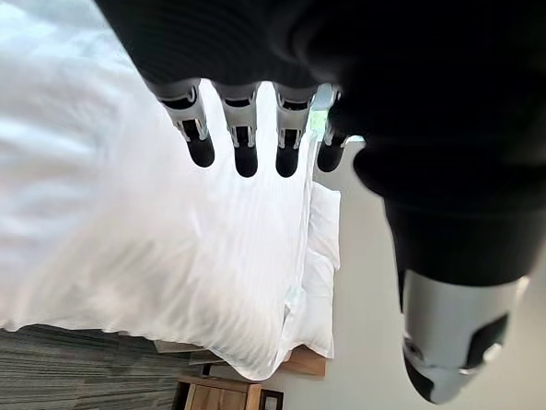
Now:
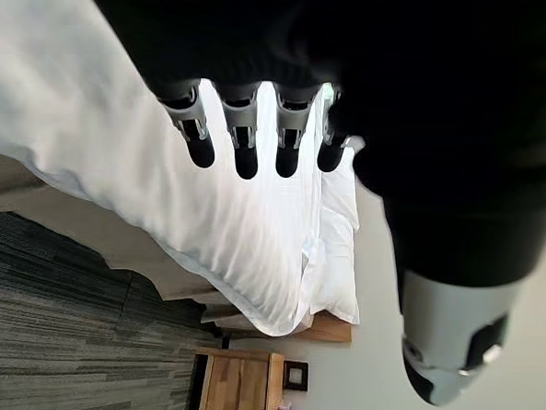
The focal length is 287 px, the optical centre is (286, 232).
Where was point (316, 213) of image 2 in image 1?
[300, 259]
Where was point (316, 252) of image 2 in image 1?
[297, 302]
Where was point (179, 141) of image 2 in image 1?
[199, 293]
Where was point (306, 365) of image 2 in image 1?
[281, 394]
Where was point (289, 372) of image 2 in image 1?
[265, 400]
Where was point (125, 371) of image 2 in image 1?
[116, 404]
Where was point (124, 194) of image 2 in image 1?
[156, 331]
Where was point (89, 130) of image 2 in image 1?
[143, 309]
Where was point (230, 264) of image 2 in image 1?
[224, 343]
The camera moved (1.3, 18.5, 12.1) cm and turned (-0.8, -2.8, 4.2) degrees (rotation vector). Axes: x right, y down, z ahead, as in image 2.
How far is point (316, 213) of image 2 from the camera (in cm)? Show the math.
Same point in image 1: (300, 259)
Lens distortion: small
Corrected for the turn = (300, 259) rotated by (0.8, 2.8, -4.2) degrees = (316, 253)
Shift in y = 253 - 213 = 40 px
Pixels from centre = 253 - 232 = 21 px
Depth = (focal length * move down - pixels from centre * move ahead) / shift = (287 * 18.5 - 21 * 12.1) / 40 = (5309.5 - 254.1) / 40 = 5055.4 / 40 = 126.4 cm
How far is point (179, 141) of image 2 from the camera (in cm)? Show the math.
Same point in image 1: (199, 293)
Lens distortion: small
Corrected for the turn = (199, 293) rotated by (0.8, 2.8, -4.2) degrees = (219, 294)
Shift in y = 294 - 141 = 153 px
Pixels from centre = 294 - 232 = 62 px
Depth = (focal length * move down - pixels from centre * move ahead) / shift = (287 * 18.5 - 62 * 12.1) / 153 = (5309.5 - 750.2) / 153 = 4559.3 / 153 = 29.8 cm
